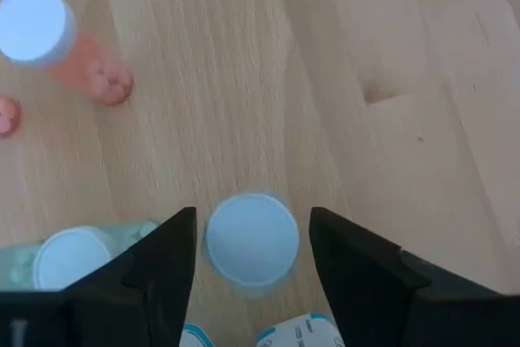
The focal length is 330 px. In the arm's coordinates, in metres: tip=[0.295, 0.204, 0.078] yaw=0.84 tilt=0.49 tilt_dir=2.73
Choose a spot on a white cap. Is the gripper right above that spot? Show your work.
White cap: at (33, 17)
Spot straight below the gripper: (264, 215)
Error right in the picture ≈ -0.071 m
Error up in the picture ≈ 0.066 m
Picture right, in the arm's axes = (cos(yaw), sin(yaw)) = (cos(0.84), sin(0.84)) = (0.667, 0.745)
Picture up, in the arm's axes = (-sin(yaw), cos(yaw)) = (-0.745, 0.667)
Move = error right × picture right + error up × picture up = -0.071 × (0.667, 0.745) + 0.066 × (-0.745, 0.667) = (-0.097, -0.009) m
Goal = tip + move = (0.295, 0.204) + (-0.097, -0.009) = (0.198, 0.195) m
Length of the move = √((-0.097)² + (-0.009)²) = 0.097 m
Lined up (within 0.02 m)? 0.097 ≥ 0.02, so no
